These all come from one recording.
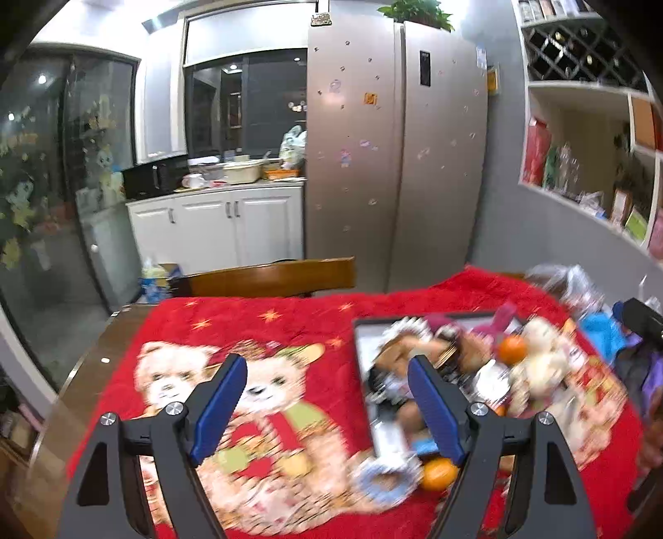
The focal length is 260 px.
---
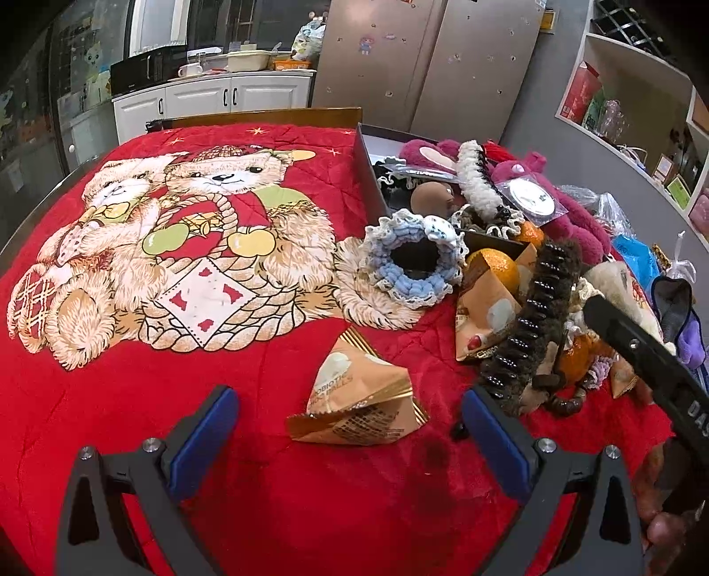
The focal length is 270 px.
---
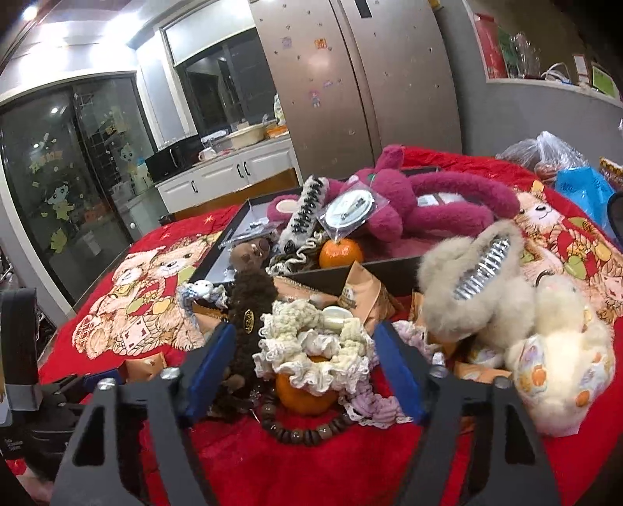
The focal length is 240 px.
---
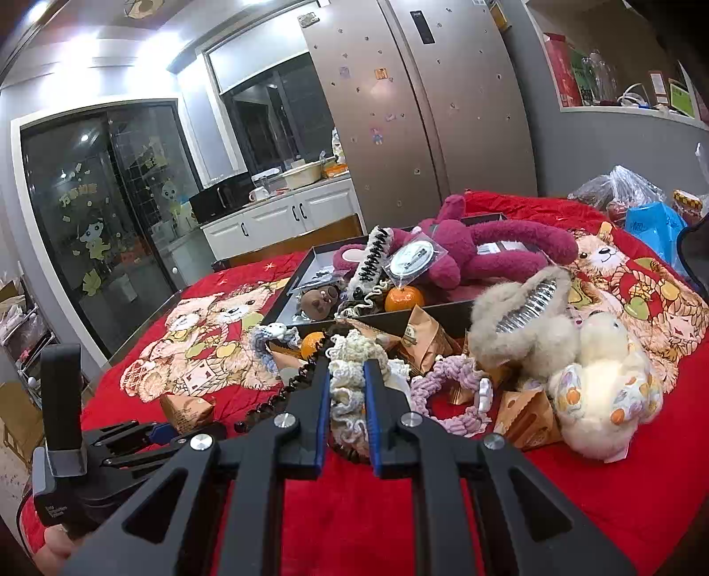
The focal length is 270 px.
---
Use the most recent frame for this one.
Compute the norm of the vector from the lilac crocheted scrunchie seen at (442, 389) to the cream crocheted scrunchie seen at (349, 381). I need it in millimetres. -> 113 mm.
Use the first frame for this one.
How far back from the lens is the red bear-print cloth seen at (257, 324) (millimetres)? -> 409 mm.
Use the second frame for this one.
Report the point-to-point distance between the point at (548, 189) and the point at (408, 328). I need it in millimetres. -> 249 mm.
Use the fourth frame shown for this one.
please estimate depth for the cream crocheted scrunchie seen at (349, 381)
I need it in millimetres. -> 108 mm.
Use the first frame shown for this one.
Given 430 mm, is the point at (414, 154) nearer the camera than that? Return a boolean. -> False
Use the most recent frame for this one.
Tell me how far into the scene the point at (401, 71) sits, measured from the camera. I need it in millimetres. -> 861 mm.
